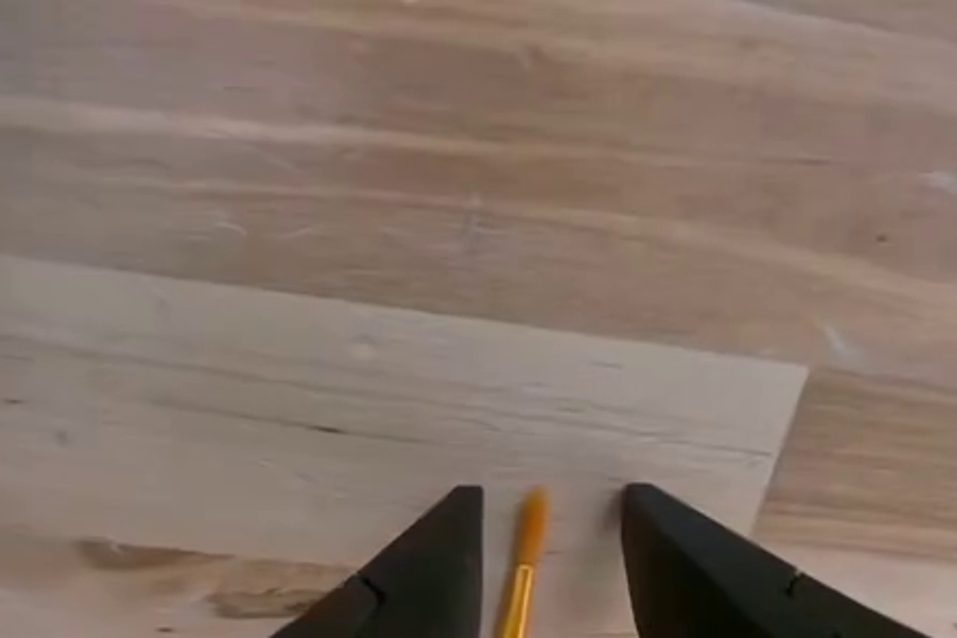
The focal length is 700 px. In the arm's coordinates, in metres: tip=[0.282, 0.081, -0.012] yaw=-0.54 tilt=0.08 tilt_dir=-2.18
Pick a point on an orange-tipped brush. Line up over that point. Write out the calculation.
Orange-tipped brush: pixel (518, 589)
Going straight down, the gripper lands at: (565, 503)
Offset right in the picture ~ -0.008 m
Offset up in the picture ~ -0.016 m
Picture right, in the arm's axes = (cos(yaw), sin(yaw)) = (cos(-0.54), sin(-0.54)) = (0.858, -0.514)
Picture up, in the arm's axes = (-sin(yaw), cos(yaw)) = (0.514, 0.858)
Move = offset right * picture right + offset up * picture up = -0.008 * (0.858, -0.514) + (-0.016) * (0.514, 0.858) = (-0.015, -0.010) m
Goal = tip + move = (0.282, 0.081) + (-0.015, -0.010) = (0.267, 0.071) m
Distance to move = sqrt((-0.015)**2 + (-0.010)**2) = 0.018 m
Lined up before the move (within 0.02 m)? 0.018 < 0.02, so yes
